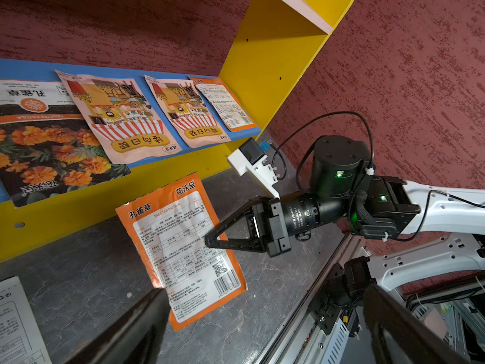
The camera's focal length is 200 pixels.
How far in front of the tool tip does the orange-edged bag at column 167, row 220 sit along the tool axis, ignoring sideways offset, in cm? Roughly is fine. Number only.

16

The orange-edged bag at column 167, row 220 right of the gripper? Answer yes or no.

No.

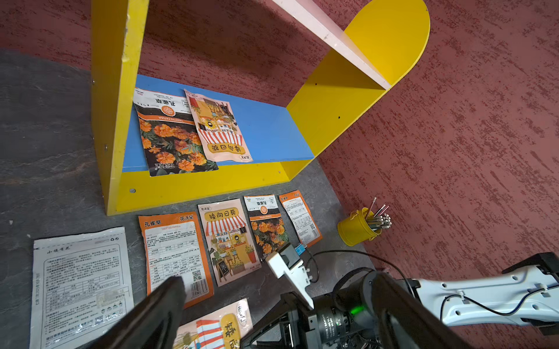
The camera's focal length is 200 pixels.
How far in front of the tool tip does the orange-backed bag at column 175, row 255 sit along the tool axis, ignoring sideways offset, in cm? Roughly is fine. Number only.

21

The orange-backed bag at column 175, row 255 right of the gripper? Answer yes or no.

No.

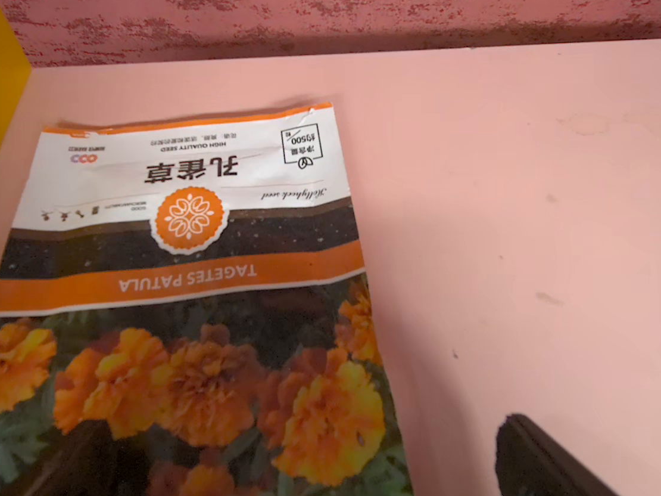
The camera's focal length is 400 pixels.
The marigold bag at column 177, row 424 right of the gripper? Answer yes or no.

No.

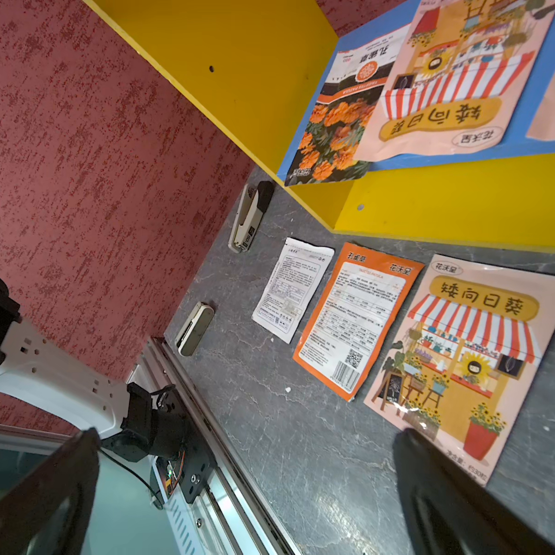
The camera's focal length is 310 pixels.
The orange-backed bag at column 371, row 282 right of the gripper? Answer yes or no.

Yes.

